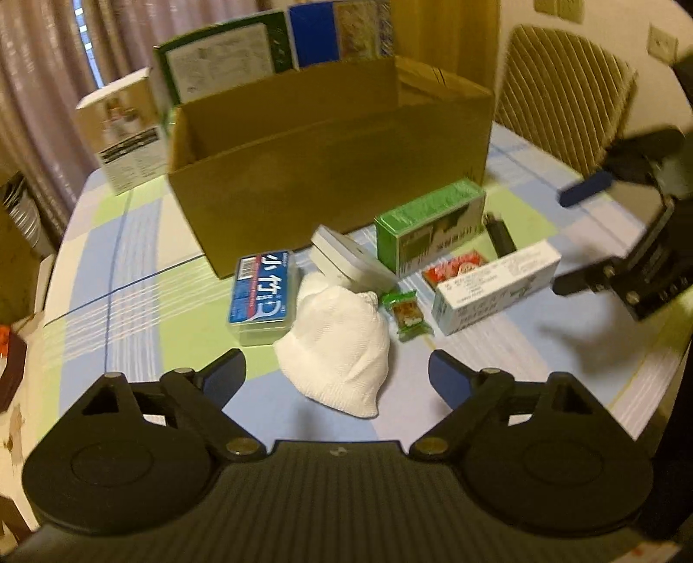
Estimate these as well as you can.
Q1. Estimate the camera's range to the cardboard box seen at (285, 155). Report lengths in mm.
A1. 249 millimetres.

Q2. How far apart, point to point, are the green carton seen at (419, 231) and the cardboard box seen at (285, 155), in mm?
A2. 129 millimetres.

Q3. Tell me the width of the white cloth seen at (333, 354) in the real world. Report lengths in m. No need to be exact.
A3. 0.07 metres.

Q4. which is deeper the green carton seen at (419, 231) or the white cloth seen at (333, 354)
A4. The green carton.

